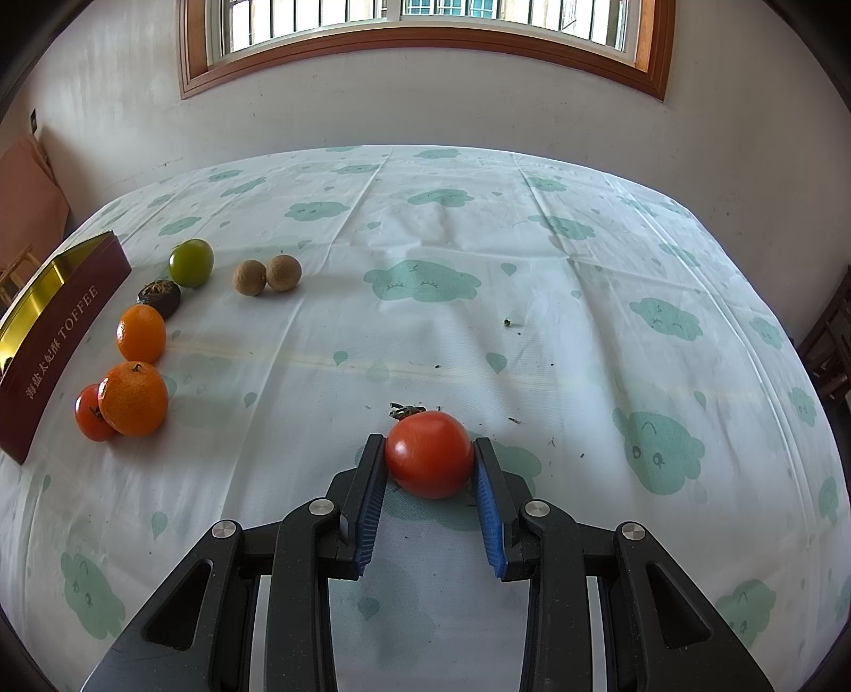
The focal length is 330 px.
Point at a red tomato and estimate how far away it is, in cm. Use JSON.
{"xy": [427, 452], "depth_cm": 9.9}
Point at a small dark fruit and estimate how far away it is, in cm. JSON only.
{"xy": [159, 297], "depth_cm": 16.2}
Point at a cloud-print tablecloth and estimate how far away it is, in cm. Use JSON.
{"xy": [425, 222], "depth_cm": 24.7}
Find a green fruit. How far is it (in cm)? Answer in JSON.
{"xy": [190, 261], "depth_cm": 17.6}
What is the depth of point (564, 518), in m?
0.071
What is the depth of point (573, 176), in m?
0.374
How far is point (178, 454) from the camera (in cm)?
11.5
